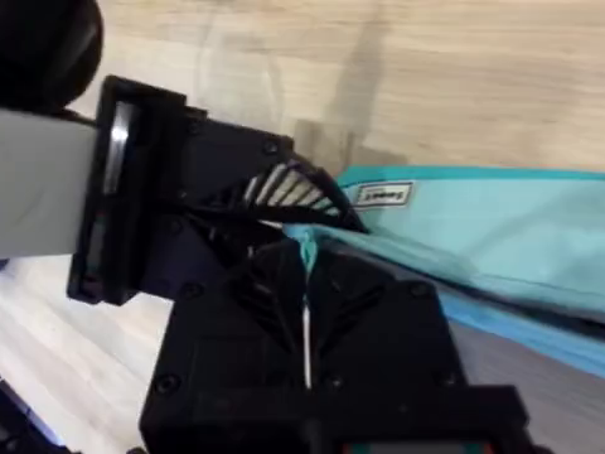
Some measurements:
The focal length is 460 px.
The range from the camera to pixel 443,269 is 22.6 centimetres.
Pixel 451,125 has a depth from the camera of 28.2 centimetres.
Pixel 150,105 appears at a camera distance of 18.9 centimetres.
